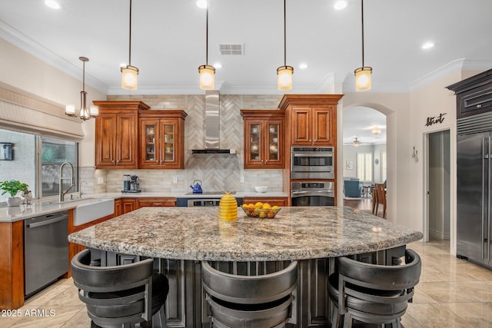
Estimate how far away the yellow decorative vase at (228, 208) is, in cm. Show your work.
Edge pixels: (228, 192), (227, 221)
Real span ≈ 24.8 cm
Apparent span = sqrt((228 - 227)^2 + (221 - 192)^2) = 29 px
Focal length ≈ 250 px
Distance from the camera = focal length * real span / apparent span = 250 * 24.8 / 29 = 213.8 cm
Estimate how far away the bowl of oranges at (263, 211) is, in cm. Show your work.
Edge pixels: (241, 205), (280, 209)
Real span ≈ 34.7 cm
Apparent span = sqrt((280 - 241)^2 + (209 - 205)^2) = 39 px
Distance from the camera = focal length * real span / apparent span = 250 * 34.7 / 39 = 222.4 cm
